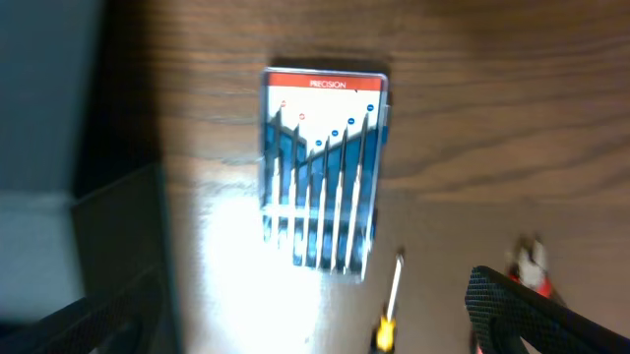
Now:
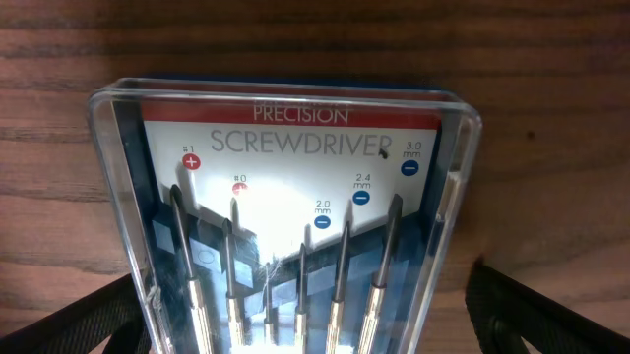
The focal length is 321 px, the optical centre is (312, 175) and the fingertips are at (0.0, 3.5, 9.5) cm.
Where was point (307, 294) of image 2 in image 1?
[327, 167]
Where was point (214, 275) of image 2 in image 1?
[286, 158]
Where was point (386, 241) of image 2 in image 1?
[361, 140]
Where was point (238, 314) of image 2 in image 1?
[294, 181]
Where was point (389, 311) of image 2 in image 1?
[365, 176]
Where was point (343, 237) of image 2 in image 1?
[341, 142]
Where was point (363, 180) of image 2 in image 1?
[352, 112]
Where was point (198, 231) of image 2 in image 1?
[282, 135]
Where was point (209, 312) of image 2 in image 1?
[281, 179]
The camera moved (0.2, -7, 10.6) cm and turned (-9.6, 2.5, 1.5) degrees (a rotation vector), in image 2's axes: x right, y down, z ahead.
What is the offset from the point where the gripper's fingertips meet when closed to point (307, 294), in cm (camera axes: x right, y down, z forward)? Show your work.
Same point in image 1: (327, 167)
Lens distortion: small
Corrected for the turn = (327, 167) rotated by (9.6, -2.5, -1.5) degrees = (312, 112)
Shift in y = 112 - 294 = -182 px
Pixels from centre = 112 - 175 = -63 px
Depth = (focal length * move down - pixels from centre * move ahead) / shift = (321 * (-7) - (-63) * 10.6) / (-182) = (-2247 - (-667.8)) / (-182) = -1579.2 / (-182) = 8.7 cm
Right of the camera = (x - centre x) * depth / focal length = (307 - 312) * 8.7 / 321 = -0.1 cm
Down from the camera = (y - centre y) * depth / focal length = (294 - 175) * 8.7 / 321 = 3.2 cm
From the fingertips = (right, down, depth) - fingertips = (-0.1, 3.2, 8.7) - (0.0, 3.5, 9.5) = (-0.1, -0.3, -0.8) cm
Would the fingertips close on that exact spot? yes
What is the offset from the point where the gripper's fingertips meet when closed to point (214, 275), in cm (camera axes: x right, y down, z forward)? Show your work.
Same point in image 1: (286, 158)
Lens distortion: small
Corrected for the turn = (286, 158) rotated by (9.6, -2.5, -1.5) degrees = (270, 104)
Shift in y = 104 - 275 = -171 px
Pixels from centre = 104 - 175 = -71 px
Depth = (focal length * move down - pixels from centre * move ahead) / shift = (321 * (-7) - (-71) * 10.6) / (-171) = (-2247 - (-752.6)) / (-171) = -1494.4 / (-171) = 8.7 cm
Right of the camera = (x - centre x) * depth / focal length = (214 - 312) * 8.7 / 321 = -2.7 cm
Down from the camera = (y - centre y) * depth / focal length = (275 - 175) * 8.7 / 321 = 2.7 cm
From the fingertips = (right, down, depth) - fingertips = (-2.7, 2.7, 8.7) - (0.0, 3.5, 9.5) = (-2.7, -0.8, -0.8) cm
Would the fingertips close on that exact spot? maybe
